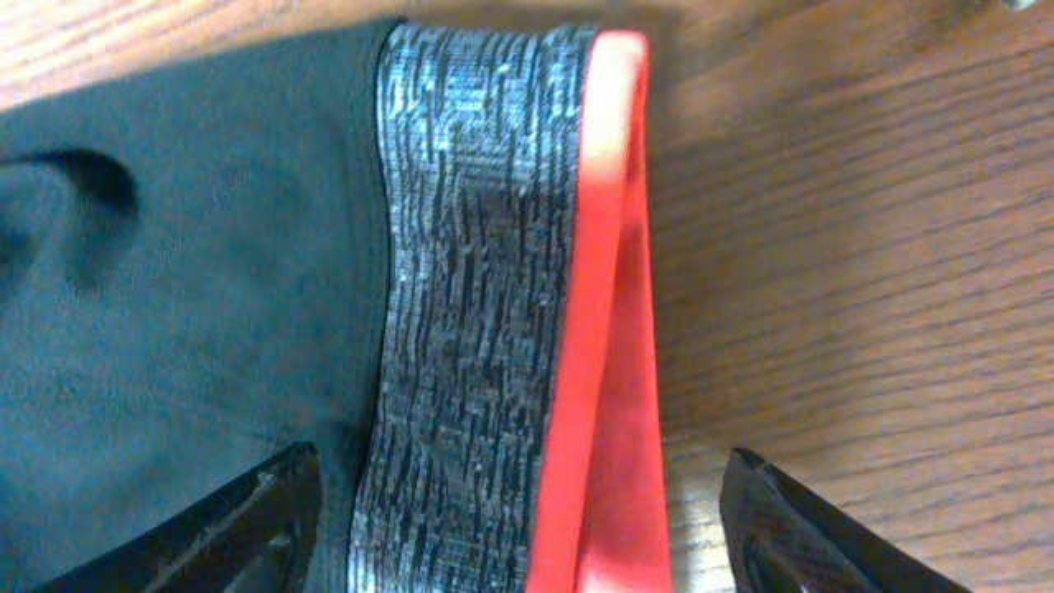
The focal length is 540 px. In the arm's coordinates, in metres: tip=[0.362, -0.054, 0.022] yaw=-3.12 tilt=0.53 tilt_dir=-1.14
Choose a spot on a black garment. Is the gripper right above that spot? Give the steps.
Black garment: pixel (195, 213)
Going straight down, the gripper lands at: (524, 485)
Offset right in the image ~ -0.086 m
Offset up in the image ~ 0.056 m
Image right, in the arm's axes = (cos(yaw), sin(yaw)) = (cos(-3.12), sin(-3.12)) = (-1.000, -0.022)
Image up, in the arm's axes = (-sin(yaw), cos(yaw)) = (0.022, -1.000)
Move = offset right * image right + offset up * image up = -0.086 * (-1.000, -0.022) + 0.056 * (0.022, -1.000) = (0.087, -0.054) m
Goal = tip + move = (0.362, -0.054) + (0.087, -0.054) = (0.449, -0.108) m
Distance to move = sqrt(0.087**2 + (-0.054)**2) = 0.102 m
Lined up (within 0.02 m)? 0.102 >= 0.02, so no
